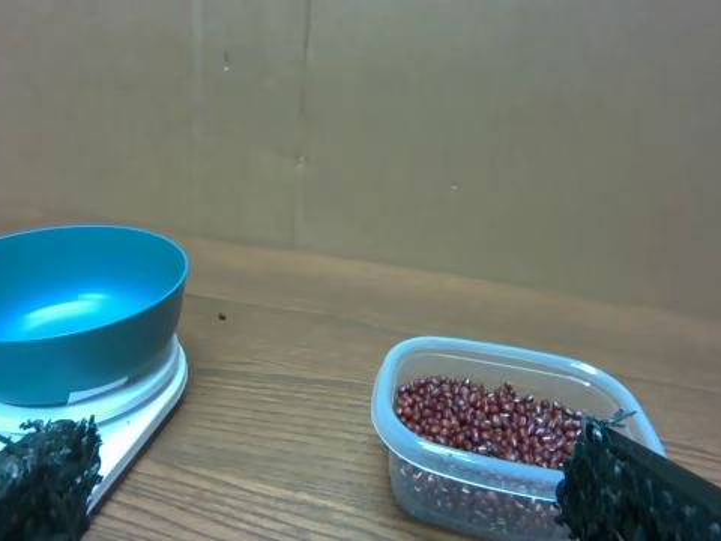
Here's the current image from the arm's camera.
left or right for the beans at column 493, row 418

right

how much further forward from the jaw tips to the scale at column 140, row 394
Measure in inches.

7.2 inches

Along the approach vector, what's the offset from the TCP to the bowl at column 41, row 307 (inches)?

10.2 inches

How far must the arm move sideways so the gripper is aligned with the scale at column 140, row 394 (inches)?

5.2 inches to the left

how much left or right till im lined up with the bowl at column 41, row 307
Measure in inches.

9.2 inches to the left

How far must I push the gripper forward so the fingertips line up with the beans at column 493, row 418 (inches)?

6.6 inches

